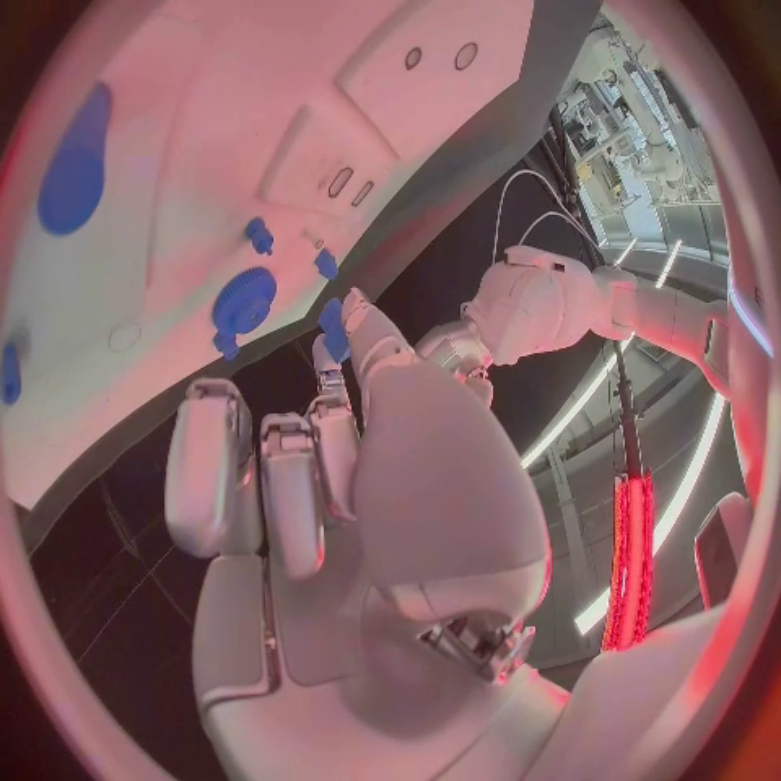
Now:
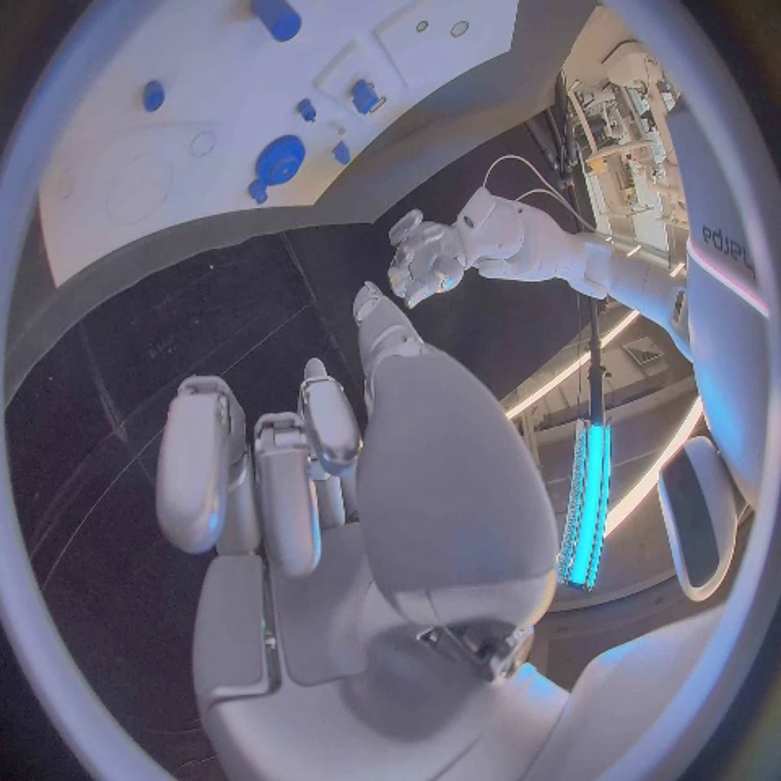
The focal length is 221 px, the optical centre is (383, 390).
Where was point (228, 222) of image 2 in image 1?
[202, 375]
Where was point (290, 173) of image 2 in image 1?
[260, 316]
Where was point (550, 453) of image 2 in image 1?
[580, 481]
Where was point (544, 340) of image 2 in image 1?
[564, 378]
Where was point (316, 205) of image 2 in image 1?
[308, 315]
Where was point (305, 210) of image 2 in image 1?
[295, 325]
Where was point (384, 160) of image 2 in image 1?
[380, 246]
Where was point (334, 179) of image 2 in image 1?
[324, 286]
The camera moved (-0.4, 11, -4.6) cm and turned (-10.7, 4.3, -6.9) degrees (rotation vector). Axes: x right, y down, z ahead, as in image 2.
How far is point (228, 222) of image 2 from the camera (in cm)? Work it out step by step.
Match in image 1: (202, 375)
Lens distortion: too large to triangulate
Depth by eye ≈ 22.6 cm
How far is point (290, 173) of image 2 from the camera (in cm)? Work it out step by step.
Match in image 1: (260, 316)
Lens distortion: too large to triangulate
Depth by eye ≈ 20.3 cm
